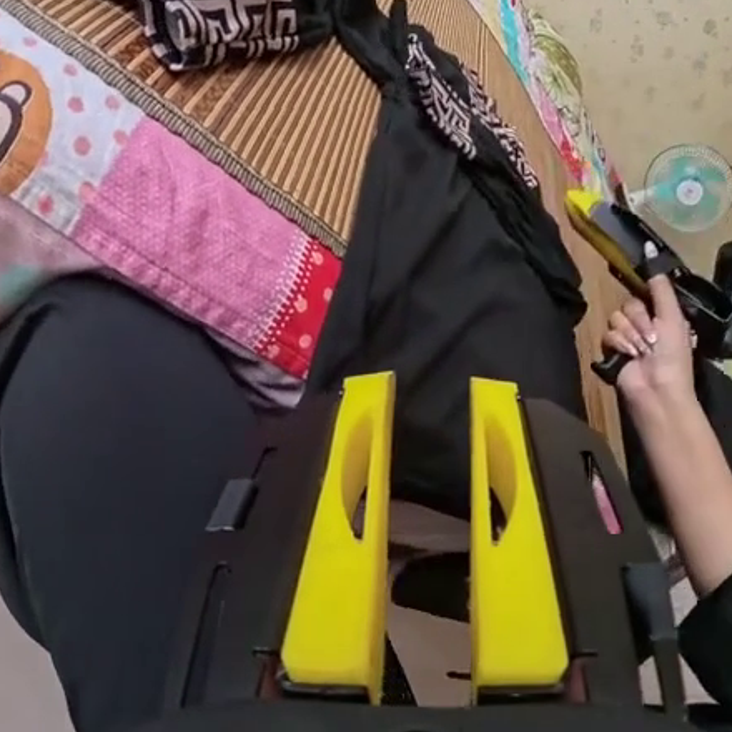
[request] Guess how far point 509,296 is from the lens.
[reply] 60.6 cm
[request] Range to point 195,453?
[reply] 27.6 cm
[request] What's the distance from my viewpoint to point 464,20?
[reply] 92.2 cm
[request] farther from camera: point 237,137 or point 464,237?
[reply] point 464,237
